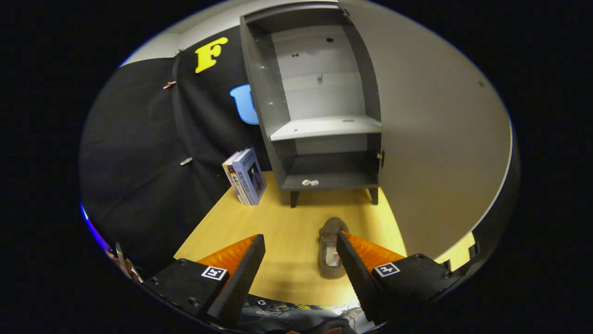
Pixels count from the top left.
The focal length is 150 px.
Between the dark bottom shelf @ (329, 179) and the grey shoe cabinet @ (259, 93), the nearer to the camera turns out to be the grey shoe cabinet.
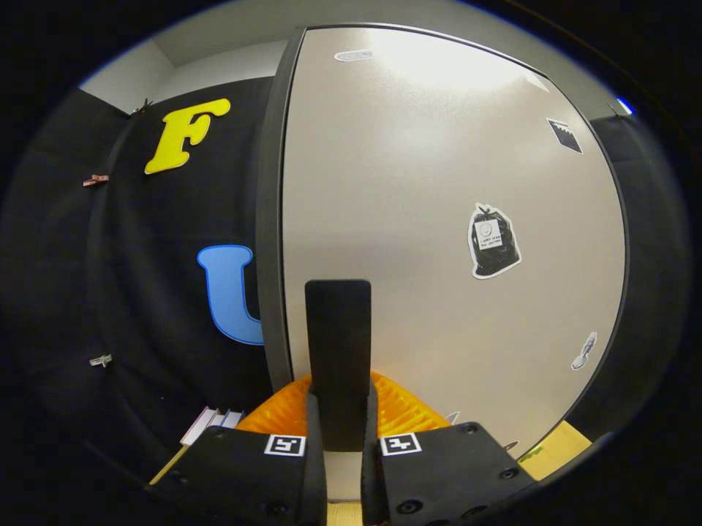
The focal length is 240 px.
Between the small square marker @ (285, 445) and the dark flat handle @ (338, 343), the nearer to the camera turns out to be the small square marker.
